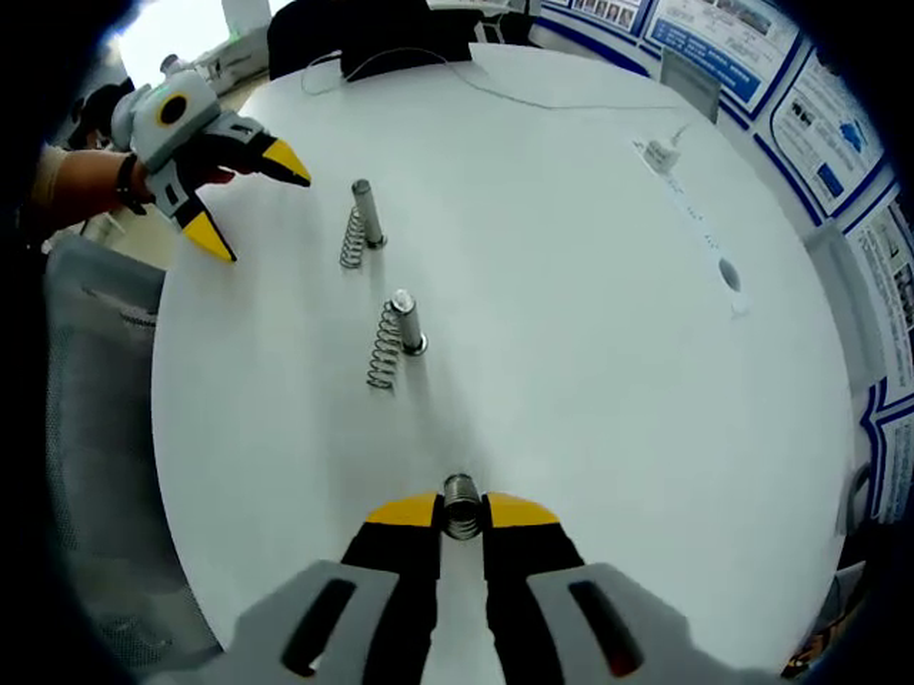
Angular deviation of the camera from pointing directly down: 19 degrees
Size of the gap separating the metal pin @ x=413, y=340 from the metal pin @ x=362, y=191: 7.3 centimeters
